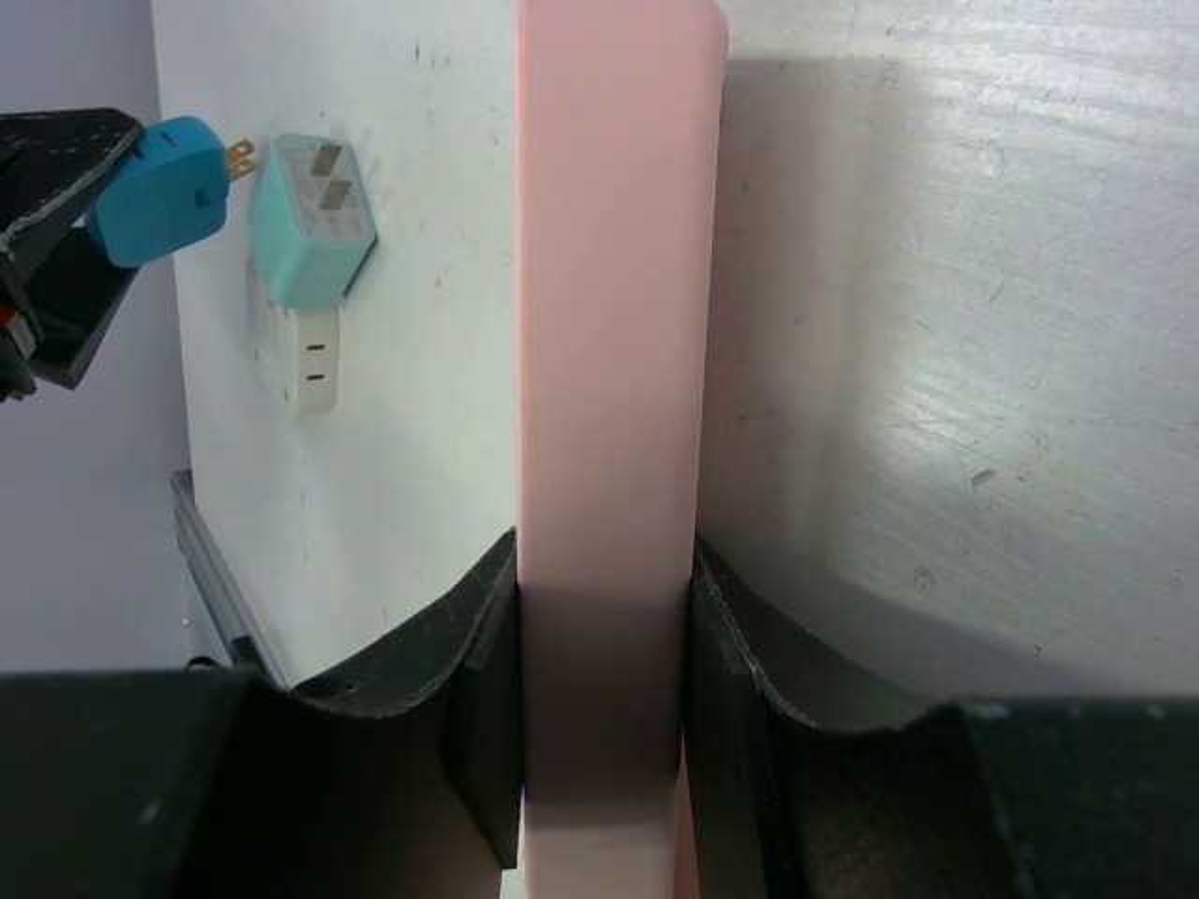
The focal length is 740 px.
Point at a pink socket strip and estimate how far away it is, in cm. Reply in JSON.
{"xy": [619, 75], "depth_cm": 9.4}
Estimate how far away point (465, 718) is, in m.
0.082
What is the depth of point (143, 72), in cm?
47.2
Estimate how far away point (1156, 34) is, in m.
0.081
